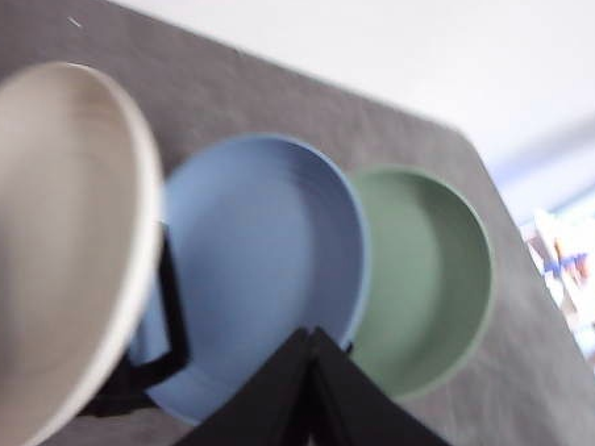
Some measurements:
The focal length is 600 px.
Determine which is closer to the fingertips between the matte light-blue plate seen at (261, 267) and the pale green plate seen at (431, 272).
=> the matte light-blue plate
